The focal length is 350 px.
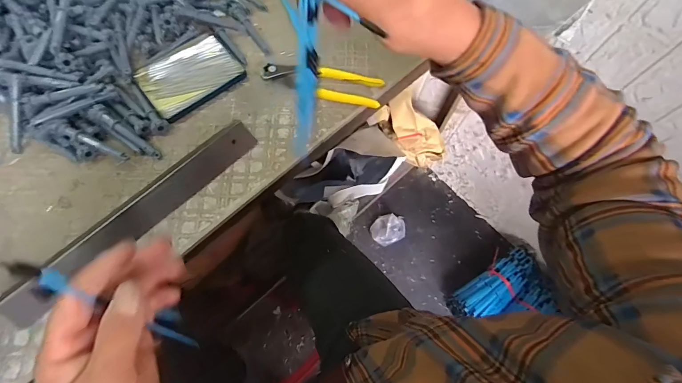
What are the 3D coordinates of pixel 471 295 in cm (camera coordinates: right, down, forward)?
(39.0, 31.1, 104.2)

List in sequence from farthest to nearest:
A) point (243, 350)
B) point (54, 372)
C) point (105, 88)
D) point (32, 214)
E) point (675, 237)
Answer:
point (243, 350), point (105, 88), point (32, 214), point (675, 237), point (54, 372)

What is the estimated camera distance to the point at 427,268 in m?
1.146

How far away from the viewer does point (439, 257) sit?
1.162 m

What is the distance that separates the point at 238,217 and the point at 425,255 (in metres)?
0.844

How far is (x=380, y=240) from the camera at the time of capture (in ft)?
3.794

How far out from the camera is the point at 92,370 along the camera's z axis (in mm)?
199

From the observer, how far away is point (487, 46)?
0.231m

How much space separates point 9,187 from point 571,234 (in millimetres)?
596

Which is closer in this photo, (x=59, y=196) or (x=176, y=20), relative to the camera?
(x=59, y=196)

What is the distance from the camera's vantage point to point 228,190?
16.90 inches

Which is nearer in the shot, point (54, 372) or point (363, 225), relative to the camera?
point (54, 372)

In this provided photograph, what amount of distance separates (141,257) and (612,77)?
75.8cm

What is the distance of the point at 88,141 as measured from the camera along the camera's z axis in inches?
16.71

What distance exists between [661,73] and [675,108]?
0.222 ft

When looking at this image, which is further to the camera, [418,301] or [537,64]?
[418,301]

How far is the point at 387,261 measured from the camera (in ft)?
3.795

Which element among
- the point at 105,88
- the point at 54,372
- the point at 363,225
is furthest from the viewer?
the point at 363,225

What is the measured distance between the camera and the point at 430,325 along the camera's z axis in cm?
32.2

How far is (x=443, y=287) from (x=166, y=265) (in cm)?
101.5

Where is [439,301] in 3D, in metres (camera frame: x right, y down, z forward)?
(0.314, 0.351, 1.114)

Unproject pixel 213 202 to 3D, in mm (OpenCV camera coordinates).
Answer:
(-155, 13, 424)

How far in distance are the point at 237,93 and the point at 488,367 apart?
1.407ft
